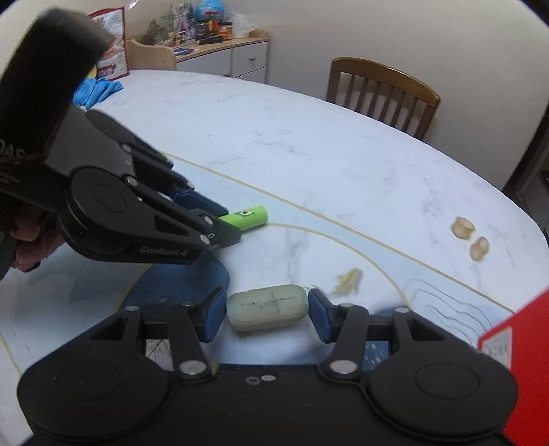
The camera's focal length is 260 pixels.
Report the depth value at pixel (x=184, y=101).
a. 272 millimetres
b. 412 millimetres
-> b. 412 millimetres
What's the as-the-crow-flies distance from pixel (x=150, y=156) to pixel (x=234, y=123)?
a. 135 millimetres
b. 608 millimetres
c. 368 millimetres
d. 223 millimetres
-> d. 223 millimetres
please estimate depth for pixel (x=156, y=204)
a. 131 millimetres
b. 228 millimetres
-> a. 131 millimetres
